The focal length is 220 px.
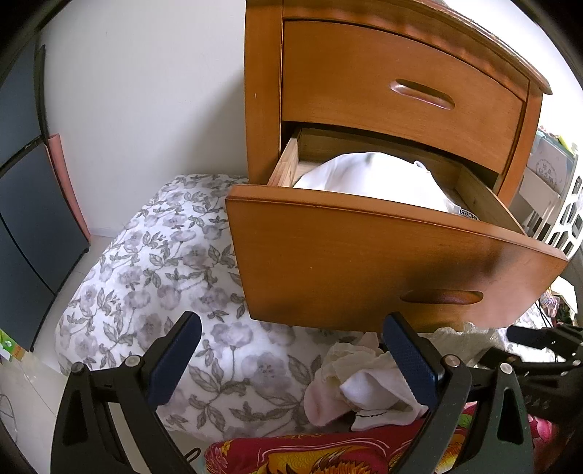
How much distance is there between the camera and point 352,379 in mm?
195

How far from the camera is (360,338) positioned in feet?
1.119

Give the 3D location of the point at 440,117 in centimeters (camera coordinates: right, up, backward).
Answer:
(21.0, 18.6, -21.9)

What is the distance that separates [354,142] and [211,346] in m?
0.435

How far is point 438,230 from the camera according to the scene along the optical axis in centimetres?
12.2

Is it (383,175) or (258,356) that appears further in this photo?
(258,356)

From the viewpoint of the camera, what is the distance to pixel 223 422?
9.33 inches

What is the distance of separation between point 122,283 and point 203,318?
0.232 meters

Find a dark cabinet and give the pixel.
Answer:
(22, 219)

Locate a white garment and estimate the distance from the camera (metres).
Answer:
[372,179], 0.253 metres

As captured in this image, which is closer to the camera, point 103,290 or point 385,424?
point 385,424

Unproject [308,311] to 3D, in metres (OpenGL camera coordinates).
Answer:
(0.016, -0.057, -0.204)

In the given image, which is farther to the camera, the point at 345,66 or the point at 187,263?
the point at 187,263

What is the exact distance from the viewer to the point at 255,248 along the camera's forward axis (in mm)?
156

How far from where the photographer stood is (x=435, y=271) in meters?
0.148

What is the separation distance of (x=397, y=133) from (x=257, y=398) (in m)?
0.424

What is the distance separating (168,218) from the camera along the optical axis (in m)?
0.556

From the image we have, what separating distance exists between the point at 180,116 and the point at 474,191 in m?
0.891

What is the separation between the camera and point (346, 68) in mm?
204
